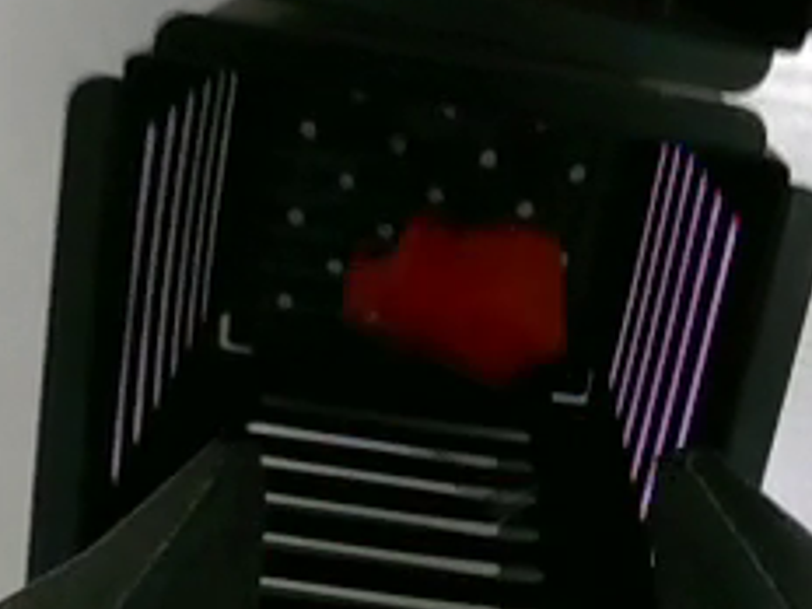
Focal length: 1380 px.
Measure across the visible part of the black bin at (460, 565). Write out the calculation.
Real size ≈ 8.5 cm
Edge pixels: (50, 329), (764, 451)
Size in the image = √((764 − 50)² + (451 − 329)²) = 724 px
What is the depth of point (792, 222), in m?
0.155
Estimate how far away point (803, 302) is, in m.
0.159
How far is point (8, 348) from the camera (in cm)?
27.1
